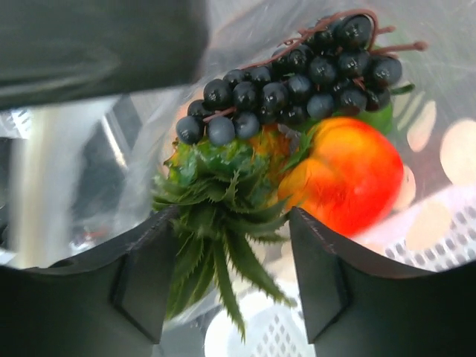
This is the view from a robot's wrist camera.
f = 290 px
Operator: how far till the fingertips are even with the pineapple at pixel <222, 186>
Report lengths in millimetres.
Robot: 26
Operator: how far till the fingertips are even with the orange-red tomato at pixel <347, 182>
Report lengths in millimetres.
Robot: 19
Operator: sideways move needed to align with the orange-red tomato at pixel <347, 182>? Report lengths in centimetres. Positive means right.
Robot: +6.2
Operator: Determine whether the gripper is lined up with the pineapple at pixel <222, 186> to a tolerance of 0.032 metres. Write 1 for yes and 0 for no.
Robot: 1
